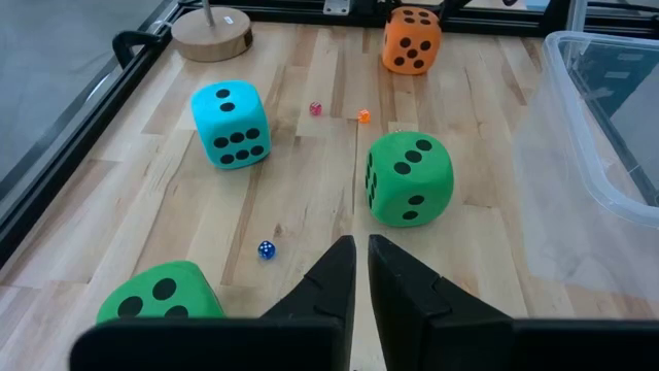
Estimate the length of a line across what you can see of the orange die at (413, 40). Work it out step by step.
Real span ≈ 8.9 cm
Endpoints: (384, 37), (440, 44)
Span in pixels = √((440 - 384)² + (44 - 37)²) = 56 px
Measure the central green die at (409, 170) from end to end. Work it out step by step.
Real span ≈ 10.2 cm
Endpoints: (409, 132), (409, 226)
Span in pixels = 226 - 132 = 94 px
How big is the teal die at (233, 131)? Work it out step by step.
Real span ≈ 10.5 cm
Endpoints: (219, 82), (244, 165)
Span in pixels = √((244 - 219)² + (165 - 82)²) = 87 px
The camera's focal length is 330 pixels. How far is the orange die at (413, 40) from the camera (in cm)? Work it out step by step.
Distance from the camera = focal length · real span / span in pixels = 330 · 8.9 / 56 = 52.4 cm
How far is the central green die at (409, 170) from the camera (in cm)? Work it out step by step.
Distance from the camera = focal length · real span / span in pixels = 330 · 10.2 / 94 = 35.8 cm
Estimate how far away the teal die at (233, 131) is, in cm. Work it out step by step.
Distance from the camera = focal length · real span / span in pixels = 330 · 10.5 / 87 = 39.8 cm
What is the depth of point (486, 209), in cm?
39.7
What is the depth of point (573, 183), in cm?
29.8
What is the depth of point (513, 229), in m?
0.382
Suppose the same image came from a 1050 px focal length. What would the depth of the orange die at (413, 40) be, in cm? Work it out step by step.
Distance from the camera = focal length · real span / span in pixels = 1050 · 8.9 / 56 = 166.9 cm
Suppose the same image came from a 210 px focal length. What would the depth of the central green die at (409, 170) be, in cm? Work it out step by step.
Distance from the camera = focal length · real span / span in pixels = 210 · 10.2 / 94 = 22.8 cm
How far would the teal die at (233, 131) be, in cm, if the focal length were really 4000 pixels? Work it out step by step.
Distance from the camera = focal length · real span / span in pixels = 4000 · 10.5 / 87 = 482.8 cm
